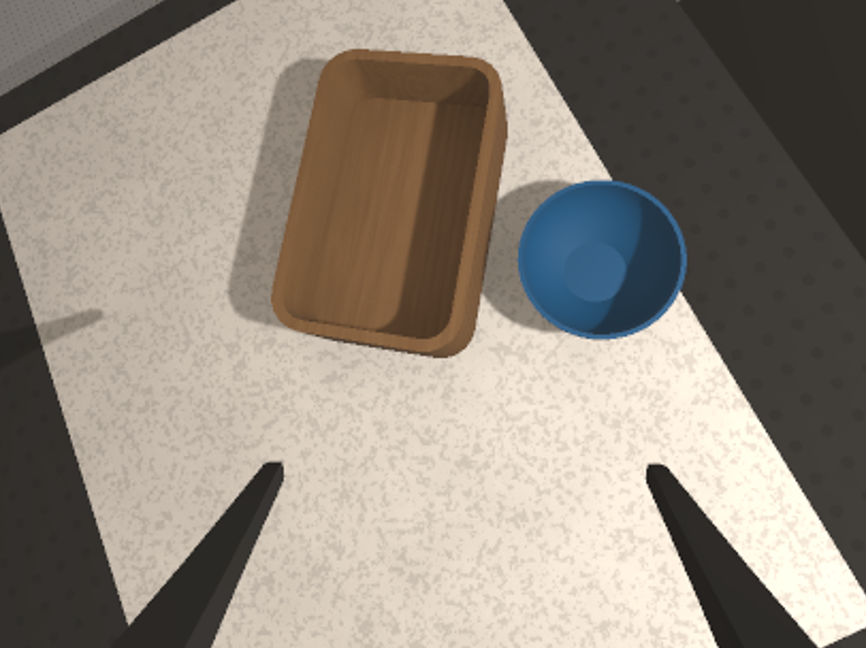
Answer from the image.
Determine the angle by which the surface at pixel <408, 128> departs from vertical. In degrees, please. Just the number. 90
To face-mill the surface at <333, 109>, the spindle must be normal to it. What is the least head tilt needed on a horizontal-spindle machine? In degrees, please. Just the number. 1
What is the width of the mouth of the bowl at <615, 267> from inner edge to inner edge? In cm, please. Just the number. 9
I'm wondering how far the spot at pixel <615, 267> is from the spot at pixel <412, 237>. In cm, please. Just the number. 14
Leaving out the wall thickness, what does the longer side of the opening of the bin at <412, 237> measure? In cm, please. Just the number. 18
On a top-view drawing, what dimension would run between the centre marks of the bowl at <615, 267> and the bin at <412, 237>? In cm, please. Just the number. 14
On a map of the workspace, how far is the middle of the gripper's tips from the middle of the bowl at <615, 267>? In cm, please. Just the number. 11
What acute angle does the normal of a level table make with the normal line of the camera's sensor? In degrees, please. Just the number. 13
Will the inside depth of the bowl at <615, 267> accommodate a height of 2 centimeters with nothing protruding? Yes
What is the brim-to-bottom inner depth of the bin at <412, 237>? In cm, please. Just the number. 5
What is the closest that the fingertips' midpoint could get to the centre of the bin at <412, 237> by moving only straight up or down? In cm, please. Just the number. 16
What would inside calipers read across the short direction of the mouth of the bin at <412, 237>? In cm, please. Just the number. 11
